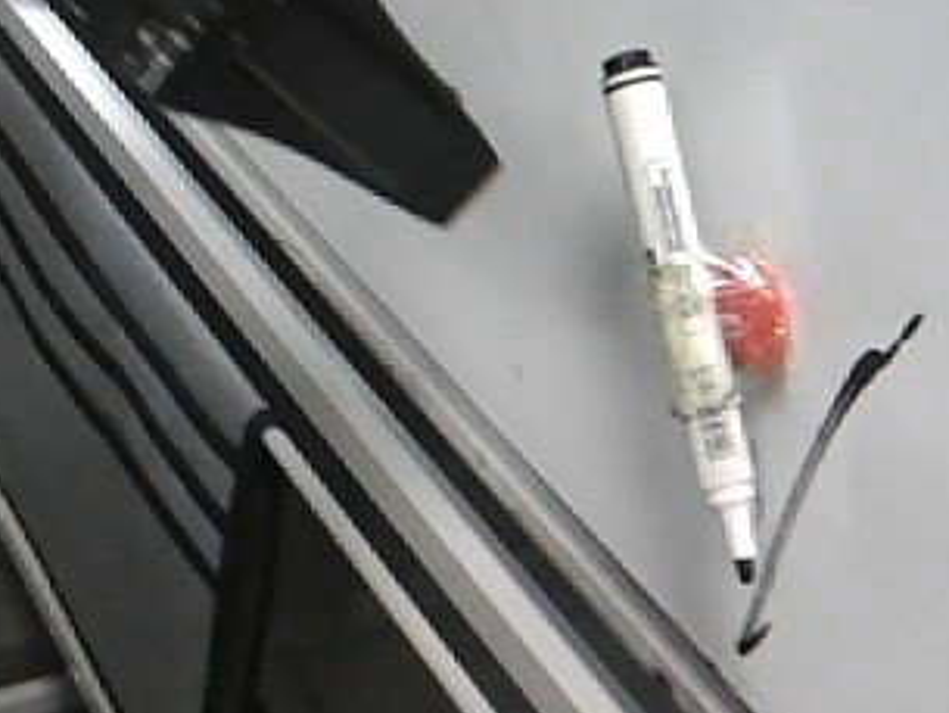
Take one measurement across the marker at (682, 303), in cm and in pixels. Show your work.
True size: about 13.1 cm
Opposite edges: (625, 55), (746, 580)
Size in the image = sqrt((746 - 625)^2 + (580 - 55)^2) = 539 px
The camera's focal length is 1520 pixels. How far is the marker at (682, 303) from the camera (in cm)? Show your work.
Distance = focal length * true size / size in the image = 1520 * 13.1 / 539 = 36.9 cm
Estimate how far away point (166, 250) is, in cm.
70.2
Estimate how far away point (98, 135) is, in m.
0.724
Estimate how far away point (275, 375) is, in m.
0.638
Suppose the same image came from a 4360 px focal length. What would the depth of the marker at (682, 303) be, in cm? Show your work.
Distance = focal length * true size / size in the image = 4360 * 13.1 / 539 = 106.0 cm
